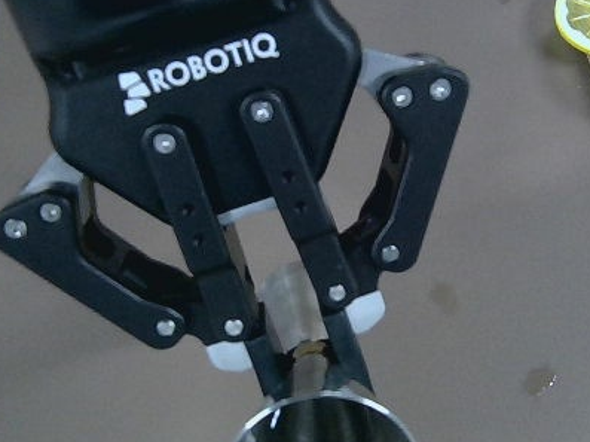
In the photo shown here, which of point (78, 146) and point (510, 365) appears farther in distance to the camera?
point (510, 365)

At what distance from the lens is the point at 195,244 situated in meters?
0.187

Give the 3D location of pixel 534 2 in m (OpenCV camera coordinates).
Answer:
(0.149, -0.136, 0.421)

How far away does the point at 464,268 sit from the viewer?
38.5 centimetres

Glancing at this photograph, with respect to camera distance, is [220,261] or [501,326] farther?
[501,326]

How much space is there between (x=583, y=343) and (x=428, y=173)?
233 millimetres

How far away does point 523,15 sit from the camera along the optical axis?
1.376ft

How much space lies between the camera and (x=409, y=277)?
38.7 centimetres

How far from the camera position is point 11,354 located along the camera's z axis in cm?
39.9

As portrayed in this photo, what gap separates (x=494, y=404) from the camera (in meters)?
0.366

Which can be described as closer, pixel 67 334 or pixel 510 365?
pixel 510 365

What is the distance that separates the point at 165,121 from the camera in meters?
0.175

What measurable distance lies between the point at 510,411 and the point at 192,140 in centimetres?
26.4

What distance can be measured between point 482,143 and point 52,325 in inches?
10.63

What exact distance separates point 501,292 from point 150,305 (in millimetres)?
241

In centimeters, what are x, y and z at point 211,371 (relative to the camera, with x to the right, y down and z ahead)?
(-4.6, 8.4, 38.5)

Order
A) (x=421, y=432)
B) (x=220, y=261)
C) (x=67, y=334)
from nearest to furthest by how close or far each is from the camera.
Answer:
(x=220, y=261) → (x=421, y=432) → (x=67, y=334)

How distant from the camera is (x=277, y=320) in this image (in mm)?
231

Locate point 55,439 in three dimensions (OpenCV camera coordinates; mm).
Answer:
(-131, 120, 385)

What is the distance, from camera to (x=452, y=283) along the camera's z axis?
38.4 centimetres

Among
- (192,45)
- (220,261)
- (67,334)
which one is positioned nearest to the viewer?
(192,45)

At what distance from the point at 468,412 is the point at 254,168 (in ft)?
0.789
